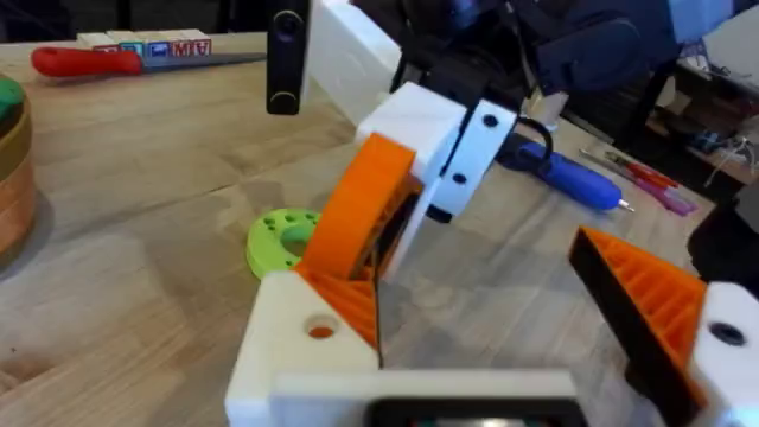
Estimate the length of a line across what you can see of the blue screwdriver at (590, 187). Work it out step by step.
Physical size ≈ 20.9 cm
Opposite edges: (513, 150), (633, 208)
Size in pixels = sqrt((633 - 513)^2 + (208 - 150)^2) = 133 px
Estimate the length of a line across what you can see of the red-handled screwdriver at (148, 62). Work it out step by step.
Physical size ≈ 26.3 cm
Opposite edges: (32, 62), (248, 62)
Size in pixels = 248 - 32 = 216 px
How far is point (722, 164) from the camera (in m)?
1.669
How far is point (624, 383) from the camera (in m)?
0.380
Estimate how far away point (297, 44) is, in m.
0.295
